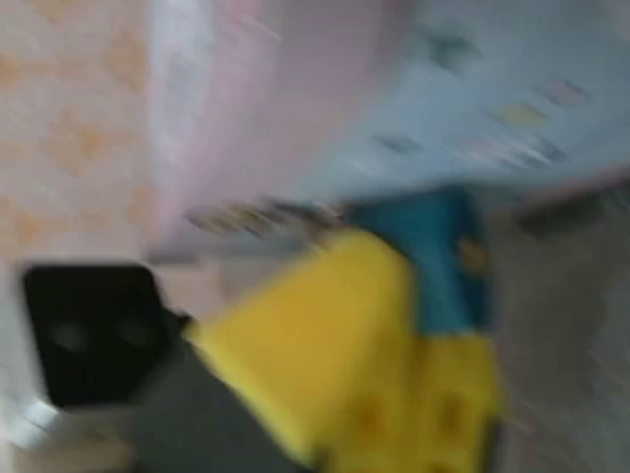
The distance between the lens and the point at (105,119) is 78.4 centimeters.
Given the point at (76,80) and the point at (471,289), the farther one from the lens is the point at (76,80).
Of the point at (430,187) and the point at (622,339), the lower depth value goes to the point at (430,187).
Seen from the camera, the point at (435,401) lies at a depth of 16.0 centimeters.
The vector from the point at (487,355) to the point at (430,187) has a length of 3.6 centimeters.
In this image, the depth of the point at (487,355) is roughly 16.7 centimeters.
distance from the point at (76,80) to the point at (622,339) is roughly 66.8 centimeters
